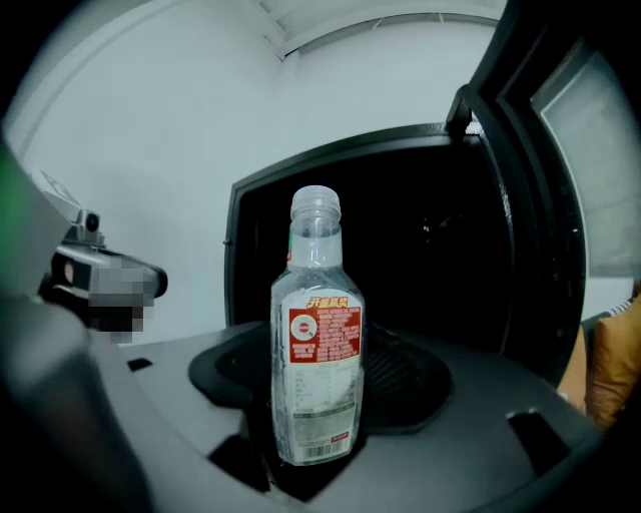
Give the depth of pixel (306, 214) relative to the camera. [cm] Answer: 9.9 cm
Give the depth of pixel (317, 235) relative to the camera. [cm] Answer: 9.6 cm
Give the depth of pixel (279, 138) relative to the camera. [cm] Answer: 64.4 cm
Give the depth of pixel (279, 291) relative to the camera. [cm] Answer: 8.5 cm
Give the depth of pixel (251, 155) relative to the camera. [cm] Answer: 64.2 cm
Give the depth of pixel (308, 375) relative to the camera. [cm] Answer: 6.7 cm
